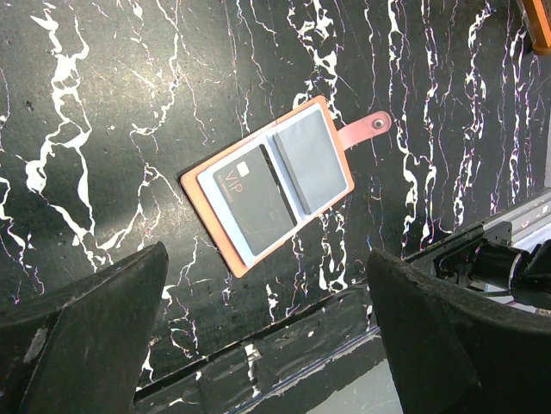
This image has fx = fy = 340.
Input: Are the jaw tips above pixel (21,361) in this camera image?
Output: yes
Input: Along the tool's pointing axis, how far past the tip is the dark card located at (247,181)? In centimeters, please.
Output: 12.0 centimetres
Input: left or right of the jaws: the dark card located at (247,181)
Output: left
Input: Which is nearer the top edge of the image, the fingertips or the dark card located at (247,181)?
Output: the dark card located at (247,181)
